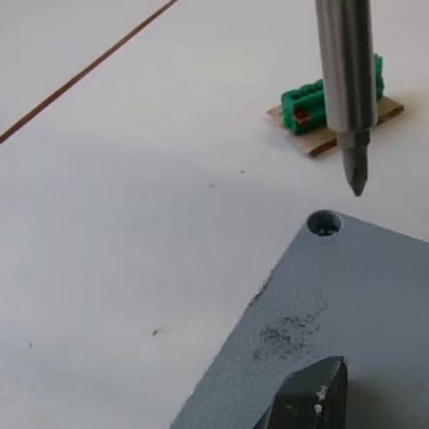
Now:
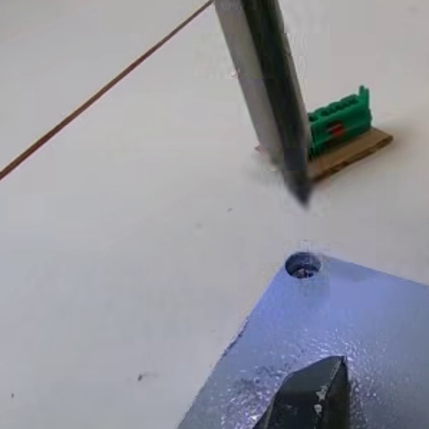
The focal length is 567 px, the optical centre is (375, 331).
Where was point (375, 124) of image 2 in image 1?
[387, 93]
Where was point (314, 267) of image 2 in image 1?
[335, 226]
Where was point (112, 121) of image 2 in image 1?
[125, 79]
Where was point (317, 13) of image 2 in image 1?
out of view
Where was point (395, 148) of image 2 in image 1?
[406, 118]
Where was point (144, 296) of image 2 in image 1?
[158, 253]
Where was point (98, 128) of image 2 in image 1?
[110, 85]
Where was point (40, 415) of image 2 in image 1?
[59, 363]
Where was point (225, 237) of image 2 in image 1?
[239, 199]
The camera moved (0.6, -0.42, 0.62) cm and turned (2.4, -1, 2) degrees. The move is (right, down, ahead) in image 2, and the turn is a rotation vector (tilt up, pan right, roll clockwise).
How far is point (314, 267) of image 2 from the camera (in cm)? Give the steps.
In image 1: (335, 226)
Lens distortion: small
Without the rotation = (335, 226) rotated by (-2.4, 1, -2) degrees = (342, 252)
Disparity in x = 342 - 314 = 28 px
Pixels from centre = 342 - 375 = -33 px
Depth = (focal length * move right - pixels from centre * move ahead) / disparity = (567 * 0.6 - (-33) * 0.62) / 28 = (340.2 - (-20.46)) / 28 = 360.66 / 28 = 12.9 cm
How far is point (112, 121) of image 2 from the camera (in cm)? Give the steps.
In image 1: (125, 79)
Lens distortion: too large to triangulate
Depth by eye ~ 24.2 cm
